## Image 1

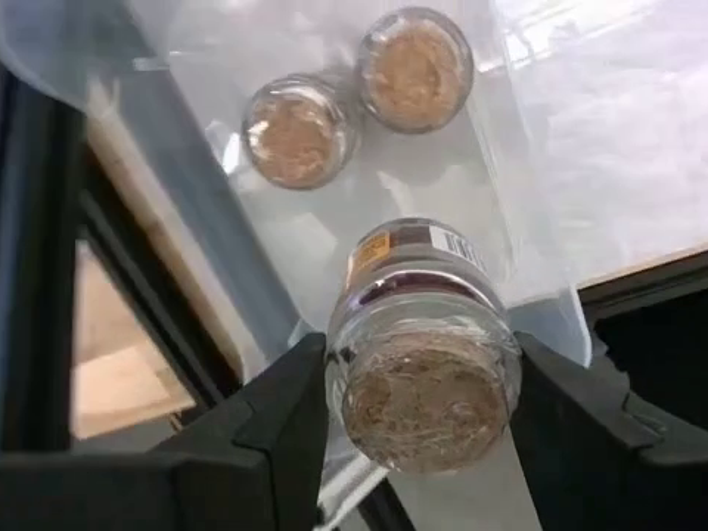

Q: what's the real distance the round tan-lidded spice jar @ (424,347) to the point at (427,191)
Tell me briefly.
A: approx 6.5 inches
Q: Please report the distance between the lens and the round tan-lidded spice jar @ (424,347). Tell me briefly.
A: Roughly 3.1 inches from the viewpoint.
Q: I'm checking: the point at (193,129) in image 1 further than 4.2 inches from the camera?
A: Yes
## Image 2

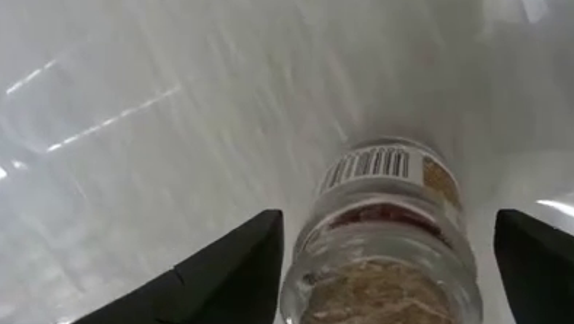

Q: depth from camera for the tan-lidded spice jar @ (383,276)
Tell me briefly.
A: Estimated at 3.1 inches.
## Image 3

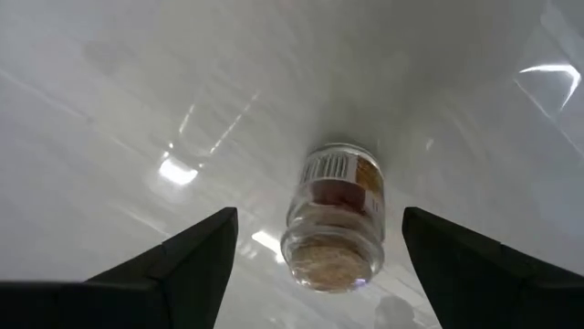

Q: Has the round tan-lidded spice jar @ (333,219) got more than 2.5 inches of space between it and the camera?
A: Yes
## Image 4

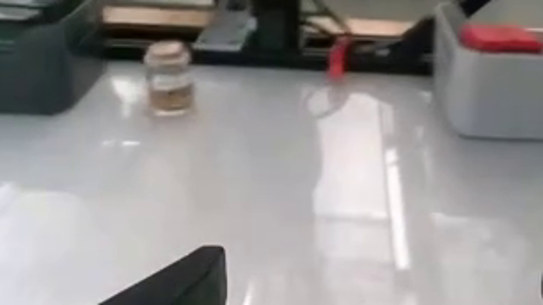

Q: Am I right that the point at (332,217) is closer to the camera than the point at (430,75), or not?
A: Yes
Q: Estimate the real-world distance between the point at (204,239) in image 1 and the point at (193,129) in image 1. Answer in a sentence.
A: I get 2.1 inches.
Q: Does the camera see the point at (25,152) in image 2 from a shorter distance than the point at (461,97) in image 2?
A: No
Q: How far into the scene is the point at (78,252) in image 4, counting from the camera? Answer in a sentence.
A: I'd say 14.9 inches.
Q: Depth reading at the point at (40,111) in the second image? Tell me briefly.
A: 5.9 inches, roughly.
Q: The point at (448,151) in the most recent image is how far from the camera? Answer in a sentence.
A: It's 18.9 inches away.
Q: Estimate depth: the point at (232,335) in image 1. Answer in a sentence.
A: The point at (232,335) in image 1 sits about 10.7 inches away.
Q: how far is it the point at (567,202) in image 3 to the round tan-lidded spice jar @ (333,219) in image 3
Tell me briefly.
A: Roughly 4.6 inches.
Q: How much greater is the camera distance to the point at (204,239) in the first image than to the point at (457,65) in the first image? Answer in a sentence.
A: It's 3.5 inches deeper.
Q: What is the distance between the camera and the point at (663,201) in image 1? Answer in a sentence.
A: The camera is 8.6 inches from the point at (663,201) in image 1.
